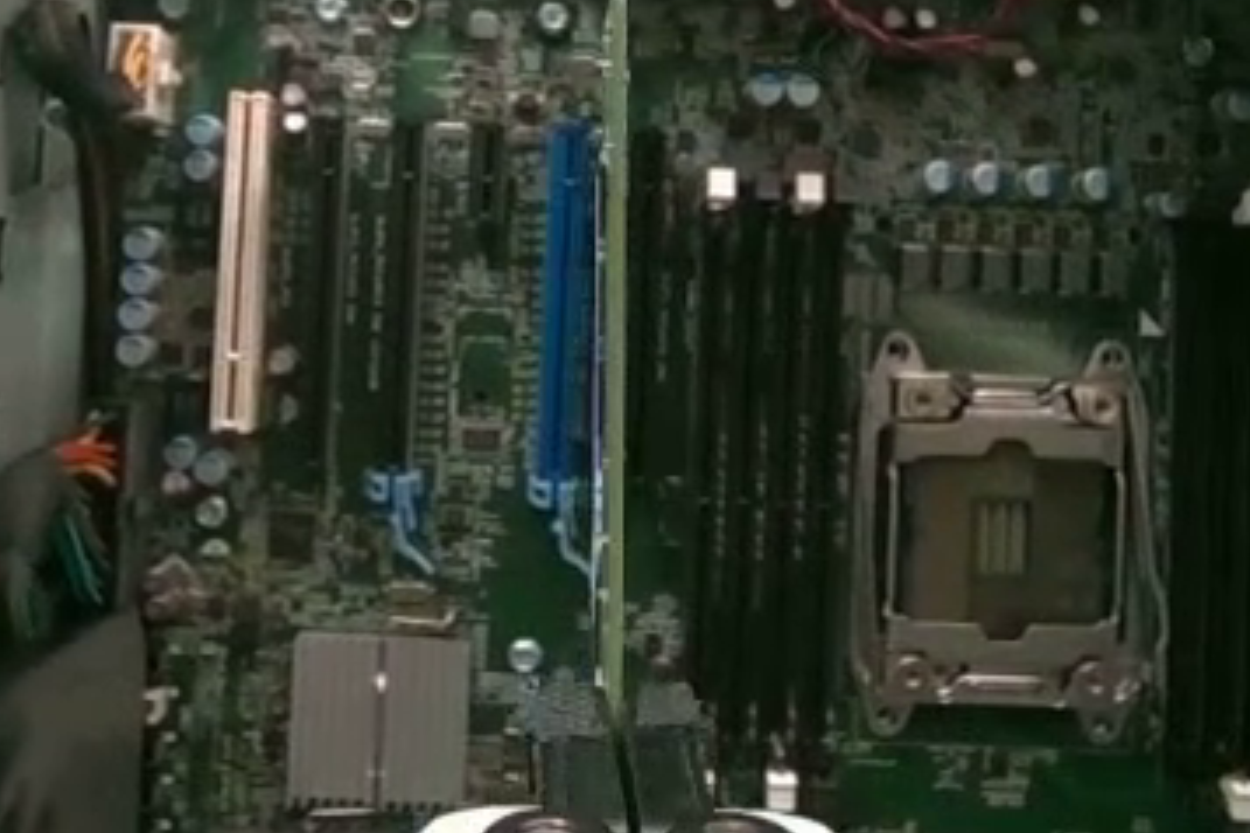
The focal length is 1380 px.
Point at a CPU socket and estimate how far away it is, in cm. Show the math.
Pixel: (992, 491)
Edge pixels: (999, 379), (999, 705)
Size in the image = 705 - 379 = 326 px
Physical size ≈ 8.2 cm
Distance = focal length × physical size / size in the image = 1380 × 8.2 / 326 = 34.7 cm
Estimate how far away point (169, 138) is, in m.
0.36
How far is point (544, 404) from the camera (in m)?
0.35
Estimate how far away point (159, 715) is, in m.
0.35
